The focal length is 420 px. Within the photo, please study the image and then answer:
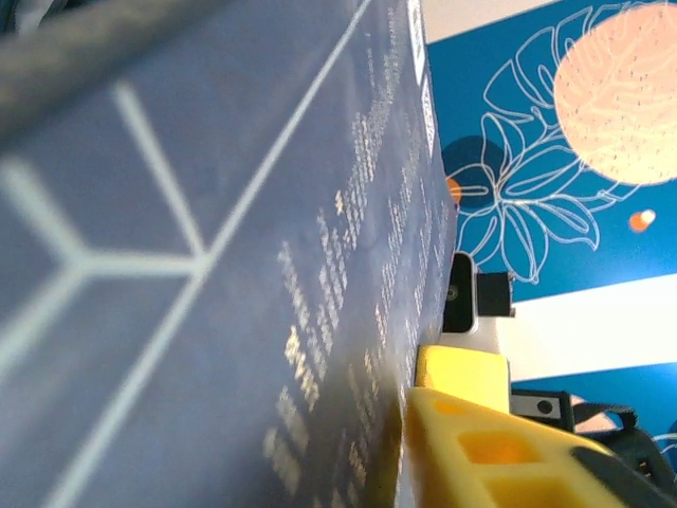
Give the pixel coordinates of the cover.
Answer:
(212, 265)

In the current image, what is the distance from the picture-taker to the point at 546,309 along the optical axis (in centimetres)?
63.2

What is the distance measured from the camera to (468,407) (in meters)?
0.08

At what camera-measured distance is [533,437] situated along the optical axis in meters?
0.07

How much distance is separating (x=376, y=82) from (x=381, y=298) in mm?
56

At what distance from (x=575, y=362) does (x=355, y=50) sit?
2.220 ft

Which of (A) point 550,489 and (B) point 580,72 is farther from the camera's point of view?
(B) point 580,72

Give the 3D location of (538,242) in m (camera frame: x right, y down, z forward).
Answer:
(0.302, -0.016, 0.625)

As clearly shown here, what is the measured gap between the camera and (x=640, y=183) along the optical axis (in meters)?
0.58

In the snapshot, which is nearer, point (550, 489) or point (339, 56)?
point (550, 489)

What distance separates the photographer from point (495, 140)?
625 millimetres

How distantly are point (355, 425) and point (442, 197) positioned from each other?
125 mm

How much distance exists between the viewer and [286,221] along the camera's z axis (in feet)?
0.21

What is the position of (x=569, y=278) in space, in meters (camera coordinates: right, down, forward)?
(0.346, 0.038, 0.619)

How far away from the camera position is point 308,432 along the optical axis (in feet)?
0.21

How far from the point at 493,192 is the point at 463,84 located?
0.17 m

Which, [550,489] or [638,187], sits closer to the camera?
[550,489]

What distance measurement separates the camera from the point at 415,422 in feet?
0.28
